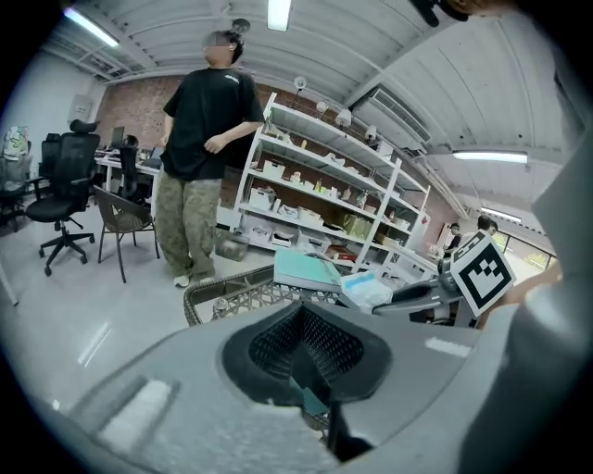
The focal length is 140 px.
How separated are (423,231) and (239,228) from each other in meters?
3.534

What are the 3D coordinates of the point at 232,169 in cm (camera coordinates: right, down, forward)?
(-104.0, -100.9, 196.5)

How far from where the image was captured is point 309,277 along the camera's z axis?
0.432 metres

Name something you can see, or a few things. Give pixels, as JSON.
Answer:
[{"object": "office chair", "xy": [60, 198]}]

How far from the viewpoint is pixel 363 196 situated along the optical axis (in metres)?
1.960

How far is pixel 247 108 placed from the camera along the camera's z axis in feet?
2.241

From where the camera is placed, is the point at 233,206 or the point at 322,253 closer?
the point at 322,253

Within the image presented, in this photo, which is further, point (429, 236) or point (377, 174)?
point (429, 236)

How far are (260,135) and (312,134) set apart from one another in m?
0.883

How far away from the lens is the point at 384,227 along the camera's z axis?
2.848 m

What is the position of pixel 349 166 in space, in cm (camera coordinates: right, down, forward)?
(90.8, -121.4, 227.7)

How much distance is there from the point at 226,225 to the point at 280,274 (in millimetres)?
2175

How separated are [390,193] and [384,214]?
965mm

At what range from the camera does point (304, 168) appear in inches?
84.90

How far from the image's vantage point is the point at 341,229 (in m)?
2.115

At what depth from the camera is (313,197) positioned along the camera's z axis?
2335 mm

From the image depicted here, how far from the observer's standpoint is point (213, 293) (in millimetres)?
312

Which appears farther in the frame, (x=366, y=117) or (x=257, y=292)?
(x=366, y=117)
